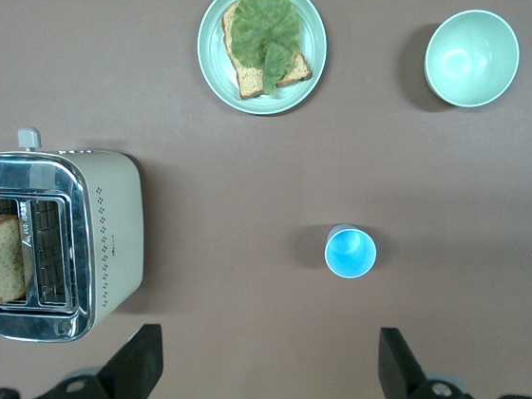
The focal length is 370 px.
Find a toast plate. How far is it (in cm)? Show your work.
Pixel: (217, 66)
Endpoints: (198, 46), (326, 46)
Size in the image = 326 - 198 = 128 px
Real size ≈ 19.9 cm
Distance from the camera = focal length * real size / size in the image = 370 * 19.9 / 128 = 57.5 cm
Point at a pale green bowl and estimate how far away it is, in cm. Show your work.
Pixel: (472, 57)
Endpoints: (428, 44), (515, 72)
Size in the image = sqrt((515 - 428)^2 + (72 - 44)^2) = 91 px
Real size ≈ 13.3 cm
Distance from the camera = focal length * real size / size in the image = 370 * 13.3 / 91 = 54.1 cm
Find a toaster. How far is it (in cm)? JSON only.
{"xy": [75, 199], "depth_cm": 45.1}
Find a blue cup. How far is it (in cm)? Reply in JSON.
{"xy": [350, 246], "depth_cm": 61.8}
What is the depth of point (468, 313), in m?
0.657
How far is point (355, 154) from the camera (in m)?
0.612
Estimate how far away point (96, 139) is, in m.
0.614
